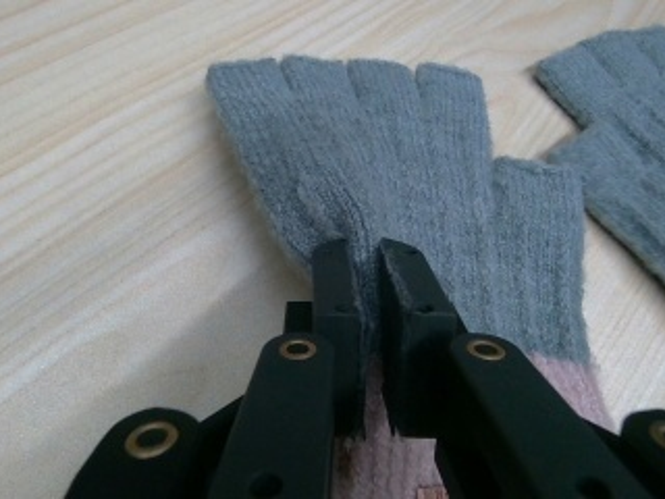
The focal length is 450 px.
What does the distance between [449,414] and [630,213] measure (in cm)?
12.1

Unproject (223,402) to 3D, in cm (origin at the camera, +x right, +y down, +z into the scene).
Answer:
(-2.8, 3.9, 11.3)

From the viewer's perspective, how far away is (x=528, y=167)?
155mm

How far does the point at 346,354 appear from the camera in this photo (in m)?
0.08

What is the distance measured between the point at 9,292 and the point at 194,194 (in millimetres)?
54

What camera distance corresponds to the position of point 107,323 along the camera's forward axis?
0.379 ft

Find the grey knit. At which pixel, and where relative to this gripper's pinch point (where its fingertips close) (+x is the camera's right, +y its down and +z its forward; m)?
[366,279], offset (0.000, 0.000, -0.007)

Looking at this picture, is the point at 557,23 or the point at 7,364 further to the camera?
the point at 557,23

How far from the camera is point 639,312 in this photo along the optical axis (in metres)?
0.14

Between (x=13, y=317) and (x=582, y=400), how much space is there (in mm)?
143

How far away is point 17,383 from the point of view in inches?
4.20

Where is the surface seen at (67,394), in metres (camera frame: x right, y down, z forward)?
(-0.065, 0.035, 0.108)

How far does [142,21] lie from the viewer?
156 millimetres

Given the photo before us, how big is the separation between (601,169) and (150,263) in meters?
0.16

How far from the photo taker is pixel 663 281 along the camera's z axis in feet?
0.47

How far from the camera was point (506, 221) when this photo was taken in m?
0.14

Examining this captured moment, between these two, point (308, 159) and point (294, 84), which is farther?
point (294, 84)

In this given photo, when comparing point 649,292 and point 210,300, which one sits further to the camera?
point 649,292
